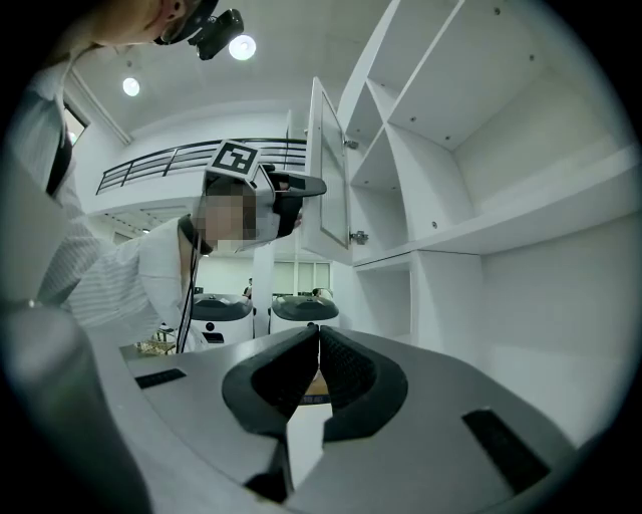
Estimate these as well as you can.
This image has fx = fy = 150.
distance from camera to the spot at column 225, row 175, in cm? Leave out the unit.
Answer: 16.4
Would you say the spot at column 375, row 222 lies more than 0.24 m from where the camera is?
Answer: yep
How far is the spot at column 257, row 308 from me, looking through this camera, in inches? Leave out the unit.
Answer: 54.3
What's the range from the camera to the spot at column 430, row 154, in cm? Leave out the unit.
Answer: 28.5
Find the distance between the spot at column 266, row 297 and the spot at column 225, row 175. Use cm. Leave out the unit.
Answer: 170.6
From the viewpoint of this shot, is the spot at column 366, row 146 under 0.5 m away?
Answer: nope
